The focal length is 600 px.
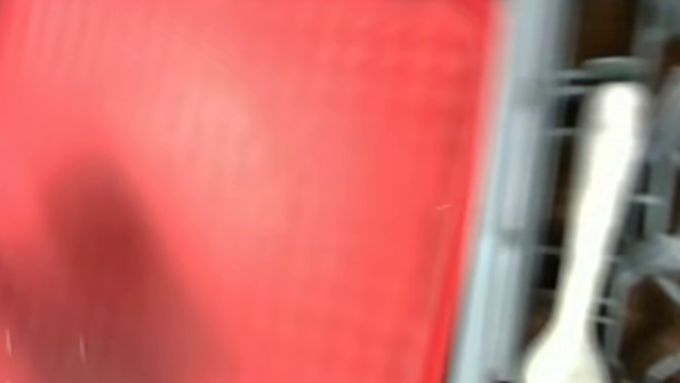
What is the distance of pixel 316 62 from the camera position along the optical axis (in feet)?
1.088

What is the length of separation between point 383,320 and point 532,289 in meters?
0.076

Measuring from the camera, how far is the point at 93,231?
370 mm

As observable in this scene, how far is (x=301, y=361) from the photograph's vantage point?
30.8cm

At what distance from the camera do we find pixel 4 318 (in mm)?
387

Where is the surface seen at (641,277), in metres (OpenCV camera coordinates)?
(0.128, 0.037, 0.252)

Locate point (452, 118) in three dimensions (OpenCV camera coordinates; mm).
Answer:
(55, -36, 299)

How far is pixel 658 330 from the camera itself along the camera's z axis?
0.248m

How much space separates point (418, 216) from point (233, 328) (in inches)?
4.67

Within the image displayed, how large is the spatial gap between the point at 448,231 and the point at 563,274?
0.061m

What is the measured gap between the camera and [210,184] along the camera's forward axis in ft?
1.129

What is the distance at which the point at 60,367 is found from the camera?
1.200 feet

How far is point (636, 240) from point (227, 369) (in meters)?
0.213

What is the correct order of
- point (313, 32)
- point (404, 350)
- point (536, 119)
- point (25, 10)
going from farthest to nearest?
point (25, 10) → point (313, 32) → point (404, 350) → point (536, 119)

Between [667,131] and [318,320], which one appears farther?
[318,320]

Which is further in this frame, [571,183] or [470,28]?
[470,28]

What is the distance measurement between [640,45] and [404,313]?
0.530 feet

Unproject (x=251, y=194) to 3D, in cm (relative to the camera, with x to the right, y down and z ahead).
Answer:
(-4.8, 0.2, 33.3)

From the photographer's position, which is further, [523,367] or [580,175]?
[580,175]

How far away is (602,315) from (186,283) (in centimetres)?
21.7

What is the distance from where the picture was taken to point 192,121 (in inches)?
13.99

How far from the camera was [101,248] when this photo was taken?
0.366m

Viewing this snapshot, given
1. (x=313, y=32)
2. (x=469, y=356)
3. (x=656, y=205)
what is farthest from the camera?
(x=313, y=32)
